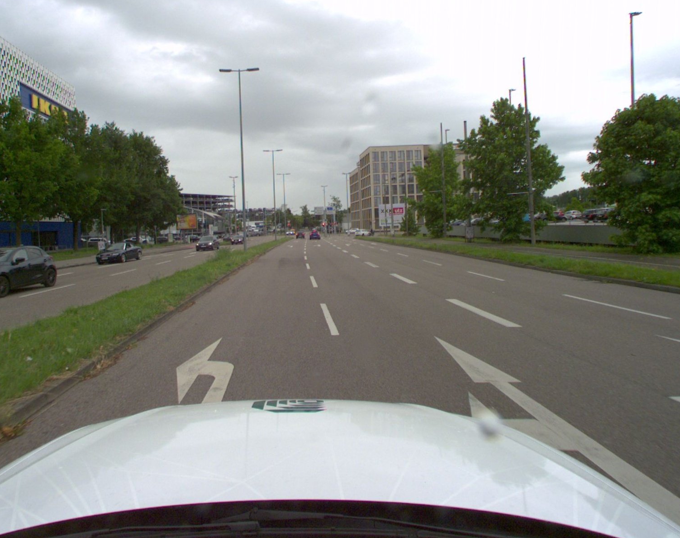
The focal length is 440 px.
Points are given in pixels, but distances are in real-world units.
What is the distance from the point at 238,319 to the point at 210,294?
3384mm

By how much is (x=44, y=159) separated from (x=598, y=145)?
126 feet

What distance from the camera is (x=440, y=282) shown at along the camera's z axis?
1319 cm

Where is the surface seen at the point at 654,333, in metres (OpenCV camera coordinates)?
(4.37, 0.87, 6.99)

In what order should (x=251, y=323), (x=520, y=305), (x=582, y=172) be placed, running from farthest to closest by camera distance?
1. (x=582, y=172)
2. (x=520, y=305)
3. (x=251, y=323)

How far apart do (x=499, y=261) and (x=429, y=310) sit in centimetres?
1353

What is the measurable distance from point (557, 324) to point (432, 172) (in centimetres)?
4321

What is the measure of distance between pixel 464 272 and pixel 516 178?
61.0 feet

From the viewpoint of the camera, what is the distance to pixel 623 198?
2182cm

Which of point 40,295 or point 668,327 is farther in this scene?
point 40,295

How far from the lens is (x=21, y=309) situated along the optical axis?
335 inches

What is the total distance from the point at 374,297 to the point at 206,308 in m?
3.80

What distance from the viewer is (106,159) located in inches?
1903

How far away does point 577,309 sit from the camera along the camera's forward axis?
9000mm

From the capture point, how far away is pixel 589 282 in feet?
43.7

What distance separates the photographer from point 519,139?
3198 centimetres

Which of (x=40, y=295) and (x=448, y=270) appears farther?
(x=448, y=270)

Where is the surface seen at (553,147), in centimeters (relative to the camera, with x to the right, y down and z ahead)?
(1438, -835, 3198)

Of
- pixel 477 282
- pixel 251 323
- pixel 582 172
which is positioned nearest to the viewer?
pixel 251 323

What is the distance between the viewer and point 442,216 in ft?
157

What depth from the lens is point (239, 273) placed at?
52.1 feet

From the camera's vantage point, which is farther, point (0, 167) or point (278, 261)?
point (0, 167)

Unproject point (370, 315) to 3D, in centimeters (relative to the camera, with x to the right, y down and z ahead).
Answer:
(48, 80, 809)
